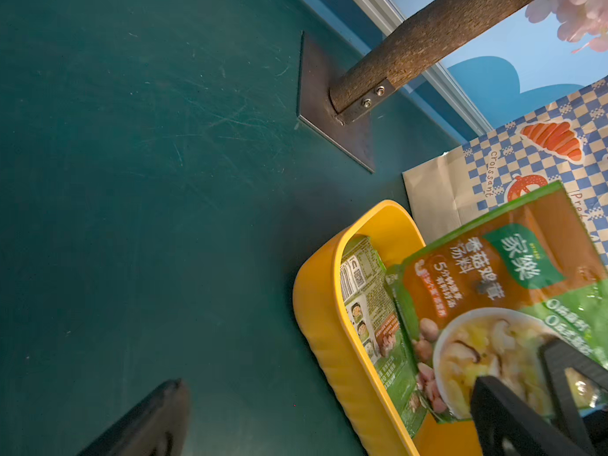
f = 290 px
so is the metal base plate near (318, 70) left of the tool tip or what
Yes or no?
yes
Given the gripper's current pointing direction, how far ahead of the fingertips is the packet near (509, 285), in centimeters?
12.5
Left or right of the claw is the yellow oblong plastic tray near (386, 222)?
right
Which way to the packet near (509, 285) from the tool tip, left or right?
right
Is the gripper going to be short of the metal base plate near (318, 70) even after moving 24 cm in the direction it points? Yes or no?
yes
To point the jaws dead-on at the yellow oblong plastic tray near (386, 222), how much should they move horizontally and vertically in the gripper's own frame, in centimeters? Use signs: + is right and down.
5.5, 5.8
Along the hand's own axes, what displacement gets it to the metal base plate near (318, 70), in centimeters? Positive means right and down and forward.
-1.7, -6.8, 33.5
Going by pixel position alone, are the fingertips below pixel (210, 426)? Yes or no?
no
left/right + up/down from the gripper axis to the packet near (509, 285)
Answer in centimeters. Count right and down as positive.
14.3, 6.9
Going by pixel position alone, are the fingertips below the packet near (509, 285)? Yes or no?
yes
